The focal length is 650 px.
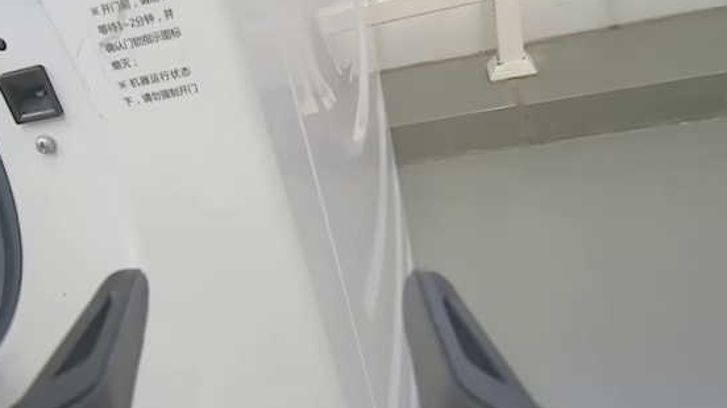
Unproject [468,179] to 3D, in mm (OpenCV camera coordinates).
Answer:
(142, -33, 916)

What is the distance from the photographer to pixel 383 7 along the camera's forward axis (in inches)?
35.70

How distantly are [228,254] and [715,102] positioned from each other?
2.784 ft

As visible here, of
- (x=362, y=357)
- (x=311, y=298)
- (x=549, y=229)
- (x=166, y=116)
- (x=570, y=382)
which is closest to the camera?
(x=166, y=116)

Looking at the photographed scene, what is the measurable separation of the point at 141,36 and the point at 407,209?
706 millimetres

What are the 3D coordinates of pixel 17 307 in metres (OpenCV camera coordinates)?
(-0.169, 0.052, 0.297)

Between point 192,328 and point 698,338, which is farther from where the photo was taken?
point 698,338

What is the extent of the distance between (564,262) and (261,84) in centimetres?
60.5

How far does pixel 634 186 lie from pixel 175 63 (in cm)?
74.4

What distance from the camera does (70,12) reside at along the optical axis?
0.193 m

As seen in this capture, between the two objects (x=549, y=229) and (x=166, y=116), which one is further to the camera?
(x=549, y=229)

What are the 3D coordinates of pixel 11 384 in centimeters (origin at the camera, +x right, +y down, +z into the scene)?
(-18.9, 9.9, 32.6)

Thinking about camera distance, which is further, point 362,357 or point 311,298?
point 362,357

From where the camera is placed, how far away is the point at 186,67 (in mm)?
202

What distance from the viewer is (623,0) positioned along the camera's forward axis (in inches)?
39.52

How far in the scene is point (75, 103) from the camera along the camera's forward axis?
229mm

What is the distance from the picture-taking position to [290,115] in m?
0.239

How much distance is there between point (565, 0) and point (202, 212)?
2.960 feet

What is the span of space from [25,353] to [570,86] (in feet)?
2.646

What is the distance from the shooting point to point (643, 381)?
61.2cm

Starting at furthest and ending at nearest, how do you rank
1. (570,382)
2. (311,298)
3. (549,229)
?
1. (549,229)
2. (570,382)
3. (311,298)

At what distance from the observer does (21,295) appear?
0.949 ft

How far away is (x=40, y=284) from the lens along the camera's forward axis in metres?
0.284
